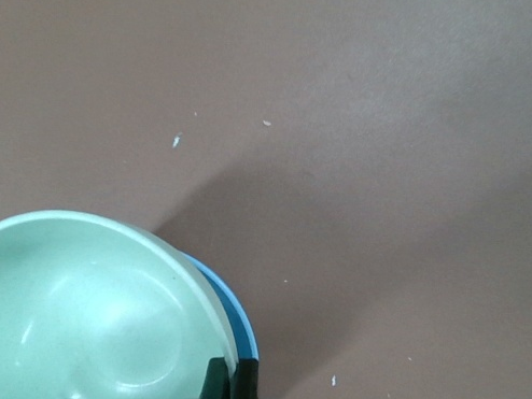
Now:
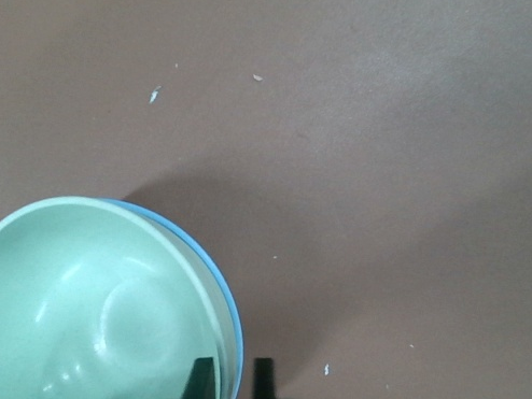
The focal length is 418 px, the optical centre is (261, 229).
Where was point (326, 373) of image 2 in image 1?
[333, 384]
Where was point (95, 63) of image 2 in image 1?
[125, 114]
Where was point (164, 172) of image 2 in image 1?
[186, 207]
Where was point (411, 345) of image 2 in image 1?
[410, 358]
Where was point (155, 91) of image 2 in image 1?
[177, 137]
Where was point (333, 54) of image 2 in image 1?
[333, 100]
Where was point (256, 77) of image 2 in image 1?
[266, 123]
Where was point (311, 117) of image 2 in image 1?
[315, 157]
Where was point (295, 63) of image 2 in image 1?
[300, 110]
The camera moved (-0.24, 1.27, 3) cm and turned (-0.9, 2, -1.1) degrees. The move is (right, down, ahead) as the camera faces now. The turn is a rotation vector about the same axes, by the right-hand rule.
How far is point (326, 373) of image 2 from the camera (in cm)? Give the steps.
Same point in image 1: (333, 384)
Lens distortion: small
Without the rotation = (333, 384) rotated by (0.9, -2, 1.1) degrees = (315, 377)
Shift in x = 315 - 326 = -11 px
Pixels from centre = 315 - 261 = 54 px
Depth = (focal length * move right - pixels from centre * move ahead) / shift = (418 * (-0.24) - 54 * 3) / (-11) = (-100.32 - 162) / (-11) = -262.32 / (-11) = 23.8 cm
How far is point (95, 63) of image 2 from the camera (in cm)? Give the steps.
Same point in image 1: (125, 114)
Lens distortion: small
Without the rotation = (125, 114) rotated by (0.9, -2, 1.1) degrees = (110, 103)
Shift in y = 103 - 63 = 40 px
Pixels from centre = 103 - 229 = -126 px
Depth = (focal length * move down - pixels from centre * move ahead) / shift = (418 * 1.27 - (-126) * 3) / 40 = (530.86 - (-378)) / 40 = 908.86 / 40 = 22.7 cm
